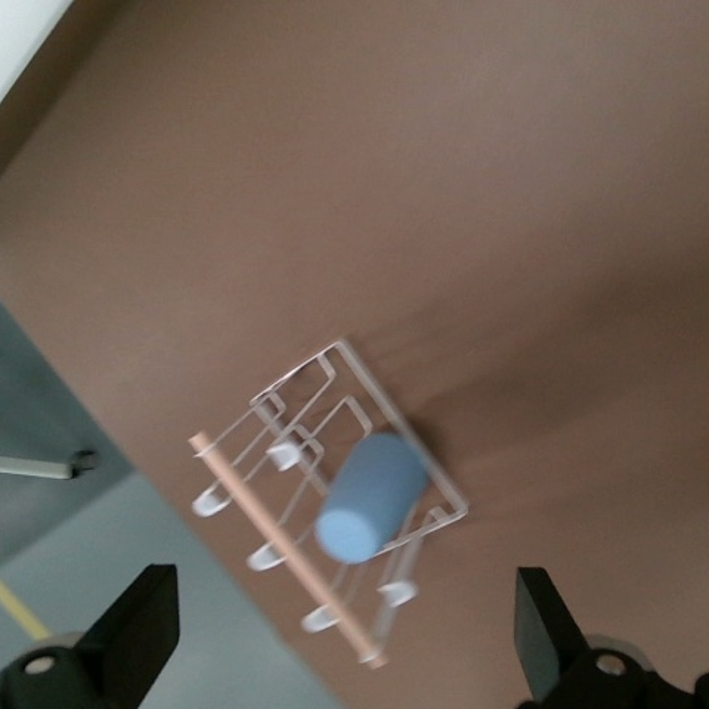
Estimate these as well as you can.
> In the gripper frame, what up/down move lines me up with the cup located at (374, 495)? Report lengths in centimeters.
down: 8.3 cm
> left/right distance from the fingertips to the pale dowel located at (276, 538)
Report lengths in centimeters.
left: 7.7 cm
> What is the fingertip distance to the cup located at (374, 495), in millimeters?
335 mm
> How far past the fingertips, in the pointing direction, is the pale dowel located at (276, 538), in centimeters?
28.1 cm
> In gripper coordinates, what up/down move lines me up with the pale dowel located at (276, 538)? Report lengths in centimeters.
down: 10.4 cm
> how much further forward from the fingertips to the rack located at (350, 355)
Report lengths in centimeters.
41.1 cm
